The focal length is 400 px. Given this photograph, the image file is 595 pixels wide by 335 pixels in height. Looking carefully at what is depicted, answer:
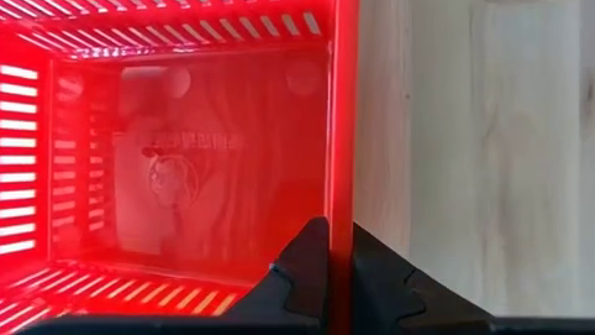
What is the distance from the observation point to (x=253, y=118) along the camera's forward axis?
19.2 cm

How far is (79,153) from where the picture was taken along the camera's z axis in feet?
0.717

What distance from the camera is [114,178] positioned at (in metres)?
0.215

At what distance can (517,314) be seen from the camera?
0.176 meters

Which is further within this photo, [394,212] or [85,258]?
[85,258]

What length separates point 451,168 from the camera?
0.601 ft

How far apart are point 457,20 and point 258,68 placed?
0.310 ft

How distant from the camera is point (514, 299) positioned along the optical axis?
176 mm

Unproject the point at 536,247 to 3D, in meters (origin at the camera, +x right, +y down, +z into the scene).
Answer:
(0.105, 0.035, 0.174)

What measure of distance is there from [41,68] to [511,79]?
23.8cm

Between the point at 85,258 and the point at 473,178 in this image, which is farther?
the point at 85,258

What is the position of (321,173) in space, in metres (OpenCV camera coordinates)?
(0.011, 0.003, 0.184)

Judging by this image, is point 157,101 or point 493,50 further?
point 157,101

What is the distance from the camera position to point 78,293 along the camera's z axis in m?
0.189

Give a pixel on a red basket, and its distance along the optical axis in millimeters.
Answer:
(140, 152), 211 millimeters

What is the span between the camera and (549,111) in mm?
172

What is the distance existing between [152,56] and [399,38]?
12.5 cm

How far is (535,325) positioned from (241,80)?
175 millimetres
